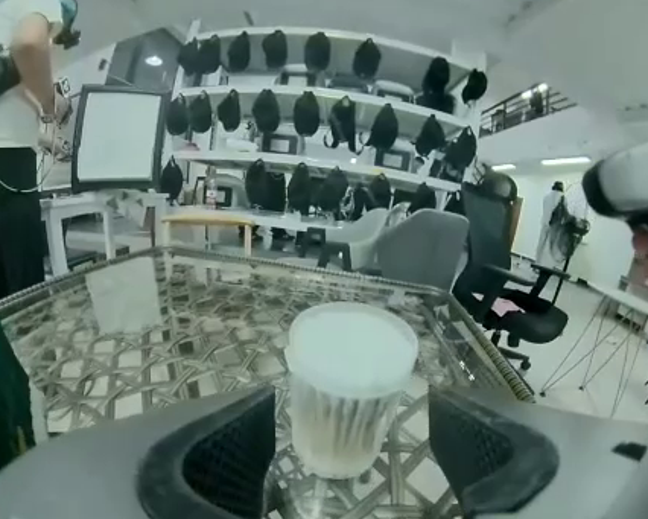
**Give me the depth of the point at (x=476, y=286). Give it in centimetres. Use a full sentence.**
The point at (x=476, y=286) appears at a camera distance of 92.9 centimetres.

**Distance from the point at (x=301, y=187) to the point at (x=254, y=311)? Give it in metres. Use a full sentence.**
The 3D distance between the point at (x=254, y=311) and the point at (x=301, y=187) comes to 1.089 metres.

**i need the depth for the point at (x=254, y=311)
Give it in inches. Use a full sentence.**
Along the camera's viewing axis, the point at (x=254, y=311) is 11.6 inches out.

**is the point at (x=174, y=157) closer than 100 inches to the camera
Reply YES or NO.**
YES

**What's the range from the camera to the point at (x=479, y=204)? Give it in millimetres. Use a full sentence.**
The distance from the camera to the point at (x=479, y=204) is 1040 millimetres.

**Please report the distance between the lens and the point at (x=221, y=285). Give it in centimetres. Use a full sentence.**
From the viewpoint of this photo, the point at (x=221, y=285) is 35.4 centimetres away.

